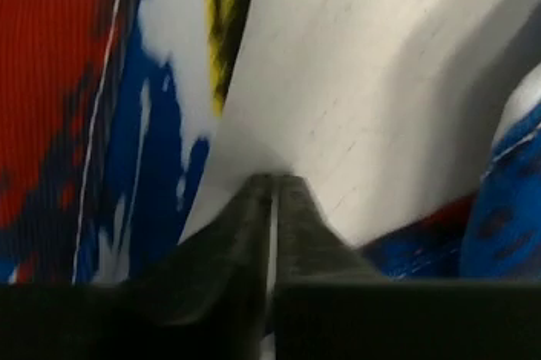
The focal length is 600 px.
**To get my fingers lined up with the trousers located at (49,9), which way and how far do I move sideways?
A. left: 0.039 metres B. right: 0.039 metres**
A. left: 0.039 metres

